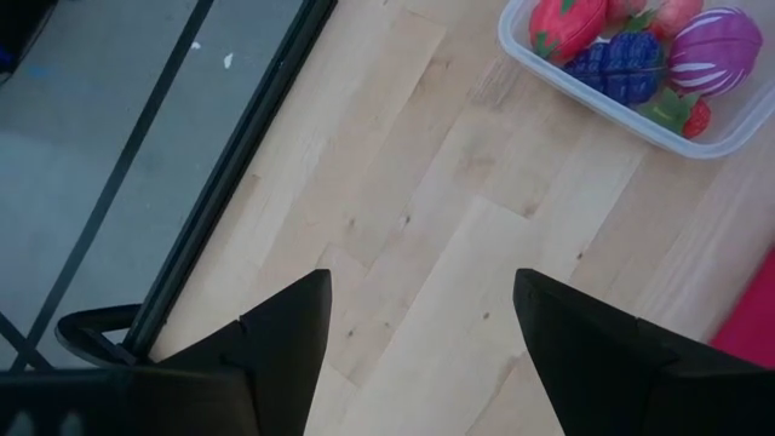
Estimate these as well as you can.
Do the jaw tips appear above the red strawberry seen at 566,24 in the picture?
no
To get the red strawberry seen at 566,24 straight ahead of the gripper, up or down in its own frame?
up
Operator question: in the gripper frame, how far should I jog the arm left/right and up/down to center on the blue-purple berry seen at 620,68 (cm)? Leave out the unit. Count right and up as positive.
(+14.3, +6.3)
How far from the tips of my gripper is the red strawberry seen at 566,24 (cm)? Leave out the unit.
25.1
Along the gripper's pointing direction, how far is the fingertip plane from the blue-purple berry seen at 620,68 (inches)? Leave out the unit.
7.2
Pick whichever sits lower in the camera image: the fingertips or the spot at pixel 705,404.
the spot at pixel 705,404
